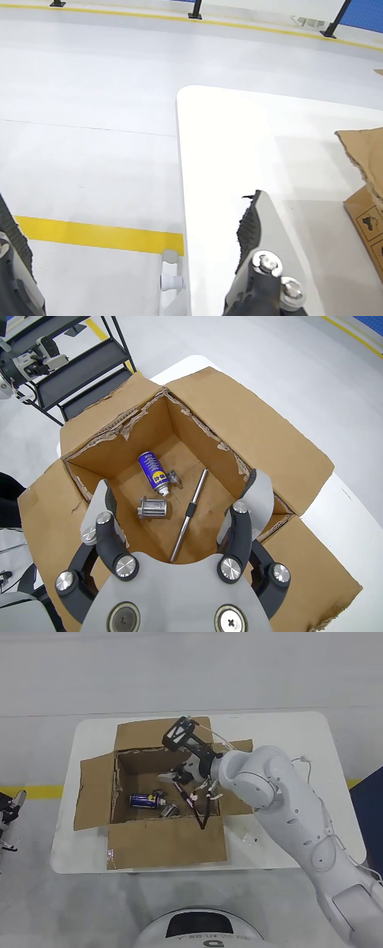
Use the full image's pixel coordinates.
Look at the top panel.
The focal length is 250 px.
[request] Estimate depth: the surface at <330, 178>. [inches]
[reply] The depth is 16.6 inches.
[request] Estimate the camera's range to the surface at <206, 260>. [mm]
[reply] Close to 276 millimetres.
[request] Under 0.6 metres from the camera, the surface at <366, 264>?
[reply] Yes
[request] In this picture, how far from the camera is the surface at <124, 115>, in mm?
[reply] Somewhere near 1436 millimetres.
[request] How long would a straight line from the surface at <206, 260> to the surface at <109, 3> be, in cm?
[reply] About 281.8 centimetres, straight-line.
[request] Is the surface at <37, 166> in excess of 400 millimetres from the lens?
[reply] Yes
